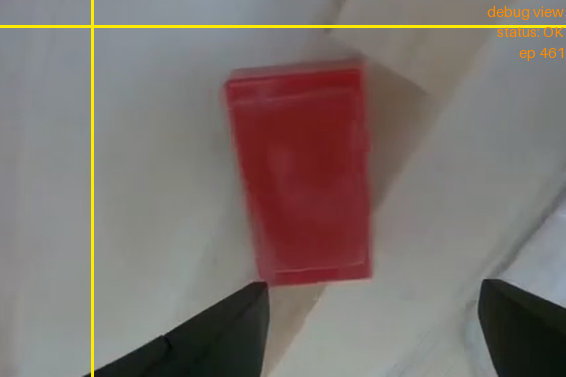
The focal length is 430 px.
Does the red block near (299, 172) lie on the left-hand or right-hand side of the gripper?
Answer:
Left
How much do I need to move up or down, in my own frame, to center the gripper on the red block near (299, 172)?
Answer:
Up 2.8 centimetres
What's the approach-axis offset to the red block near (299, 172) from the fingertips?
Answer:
Roughly 2.1 centimetres
